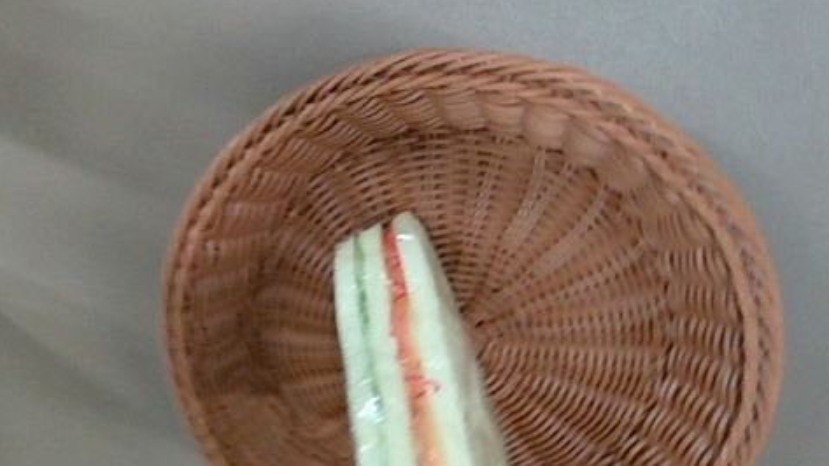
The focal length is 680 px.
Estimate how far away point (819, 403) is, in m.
0.351
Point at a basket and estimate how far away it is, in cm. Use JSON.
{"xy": [644, 379], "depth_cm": 35.2}
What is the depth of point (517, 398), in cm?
37.0
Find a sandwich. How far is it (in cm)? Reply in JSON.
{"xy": [414, 393], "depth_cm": 29.1}
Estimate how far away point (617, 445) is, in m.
0.364
